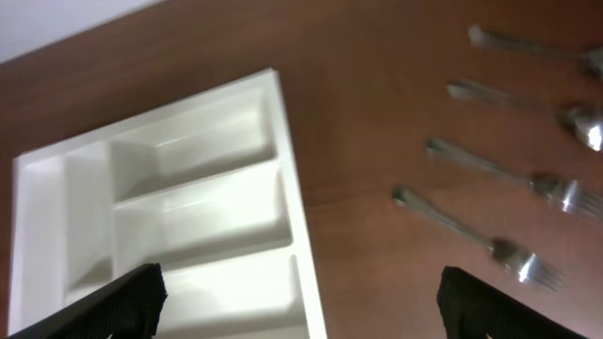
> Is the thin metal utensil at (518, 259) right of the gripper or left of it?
right
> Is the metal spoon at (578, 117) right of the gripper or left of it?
right
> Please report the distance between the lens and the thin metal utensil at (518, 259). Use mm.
317
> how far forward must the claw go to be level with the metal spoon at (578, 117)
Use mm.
255
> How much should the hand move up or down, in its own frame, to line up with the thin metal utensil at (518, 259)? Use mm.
down 147
